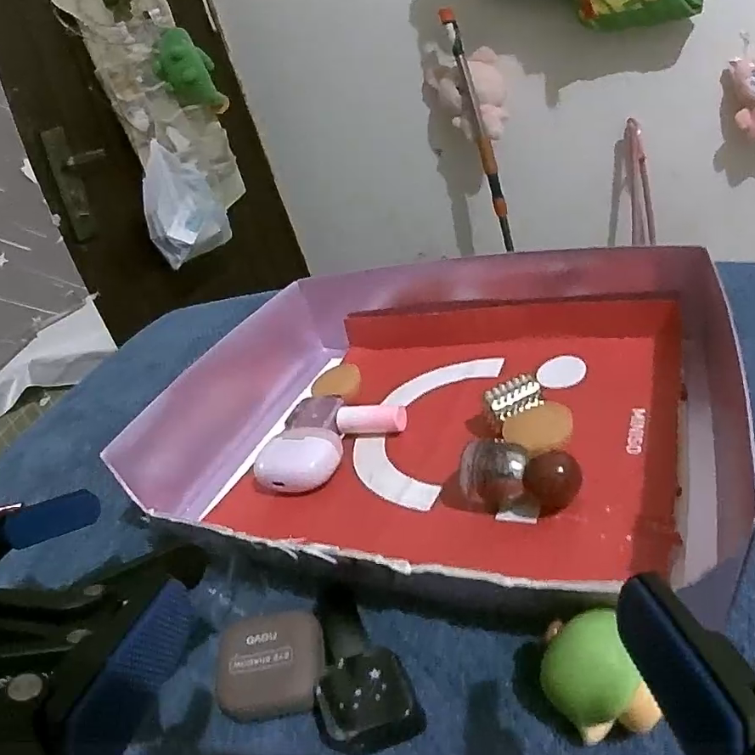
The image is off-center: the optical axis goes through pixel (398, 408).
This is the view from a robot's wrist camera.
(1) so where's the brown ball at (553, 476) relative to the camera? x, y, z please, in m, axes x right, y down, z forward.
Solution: (0.068, 0.022, 0.224)
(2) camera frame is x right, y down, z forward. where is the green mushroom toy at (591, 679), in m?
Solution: (0.059, 0.077, 0.140)
